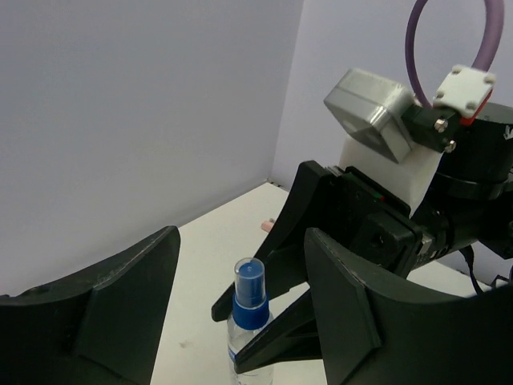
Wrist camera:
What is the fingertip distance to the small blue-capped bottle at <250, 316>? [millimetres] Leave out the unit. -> 60
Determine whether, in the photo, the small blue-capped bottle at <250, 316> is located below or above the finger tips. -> below
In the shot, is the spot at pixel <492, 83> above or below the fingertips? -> above
